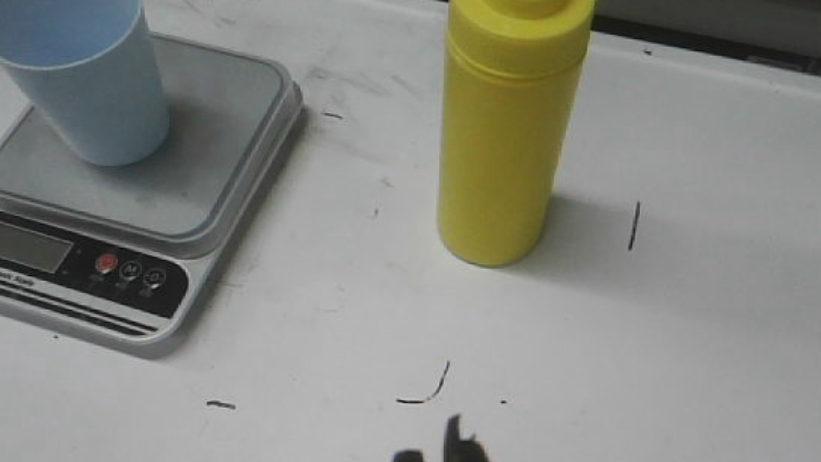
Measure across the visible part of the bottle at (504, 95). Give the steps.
True size ≈ 6.0 cm
Endpoints: (446, 77), (568, 116)
Size in the image = √((568 − 446)² + (116 − 77)²) = 128 px
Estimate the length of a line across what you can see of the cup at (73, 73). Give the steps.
True size ≈ 7.0 cm
Endpoints: (33, 104), (144, 21)
Size in the image = √((144 − 33)² + (104 − 21)²) = 139 px
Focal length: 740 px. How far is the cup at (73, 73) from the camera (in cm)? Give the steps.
Depth = focal length × true size ÷ size in the image = 740 × 7.0 ÷ 139 = 37.3 cm
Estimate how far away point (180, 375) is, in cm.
39.9
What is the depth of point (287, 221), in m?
0.453
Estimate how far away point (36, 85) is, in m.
0.354
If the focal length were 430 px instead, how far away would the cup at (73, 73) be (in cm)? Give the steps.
Depth = focal length × true size ÷ size in the image = 430 × 7.0 ÷ 139 = 21.7 cm
